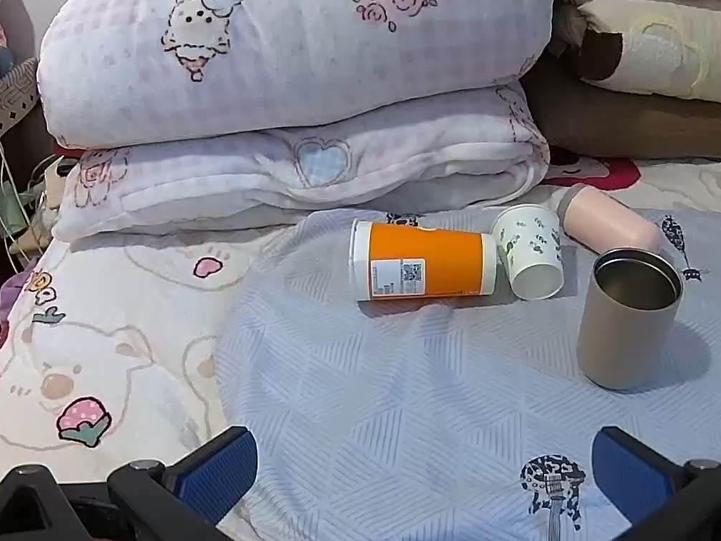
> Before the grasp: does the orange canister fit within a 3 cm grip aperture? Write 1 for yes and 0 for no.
0
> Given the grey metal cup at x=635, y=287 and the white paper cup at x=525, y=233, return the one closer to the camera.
the grey metal cup
